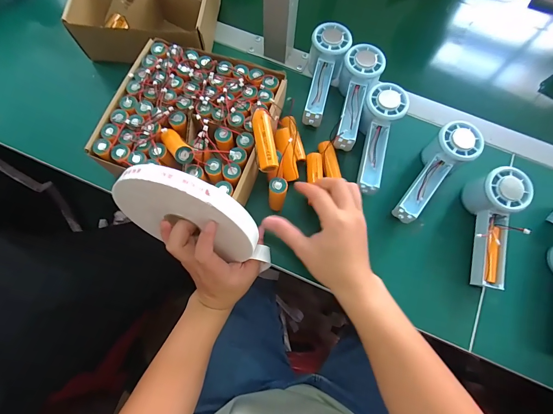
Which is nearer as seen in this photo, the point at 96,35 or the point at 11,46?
the point at 96,35

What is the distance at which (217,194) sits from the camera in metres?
0.29

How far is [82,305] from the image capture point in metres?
0.67

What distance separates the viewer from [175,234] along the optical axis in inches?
13.03

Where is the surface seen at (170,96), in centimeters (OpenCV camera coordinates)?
(-13.4, -14.0, 37.9)

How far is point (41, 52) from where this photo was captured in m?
0.55

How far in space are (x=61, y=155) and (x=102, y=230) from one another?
0.585ft

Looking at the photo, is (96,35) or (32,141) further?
(32,141)

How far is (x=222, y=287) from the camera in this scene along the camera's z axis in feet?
1.21

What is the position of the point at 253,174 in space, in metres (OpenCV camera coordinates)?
(-0.030, -0.042, 0.393)

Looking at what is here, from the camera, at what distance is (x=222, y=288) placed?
369 mm

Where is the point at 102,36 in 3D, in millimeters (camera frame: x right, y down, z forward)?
(-253, -247, 435)

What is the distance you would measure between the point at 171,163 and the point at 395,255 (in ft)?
1.05

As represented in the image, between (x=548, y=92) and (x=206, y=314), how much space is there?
2.209ft

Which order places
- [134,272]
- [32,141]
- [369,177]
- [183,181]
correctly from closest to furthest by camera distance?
1. [183,181]
2. [369,177]
3. [32,141]
4. [134,272]

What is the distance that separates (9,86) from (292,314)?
2.797 feet

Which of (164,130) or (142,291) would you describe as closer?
(164,130)

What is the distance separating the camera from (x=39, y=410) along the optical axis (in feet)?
2.01

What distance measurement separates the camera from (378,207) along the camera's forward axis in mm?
427

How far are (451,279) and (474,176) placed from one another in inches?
5.94

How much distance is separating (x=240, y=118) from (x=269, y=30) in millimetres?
161

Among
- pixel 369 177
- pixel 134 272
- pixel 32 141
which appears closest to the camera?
pixel 369 177

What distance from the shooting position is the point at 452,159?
15.56 inches
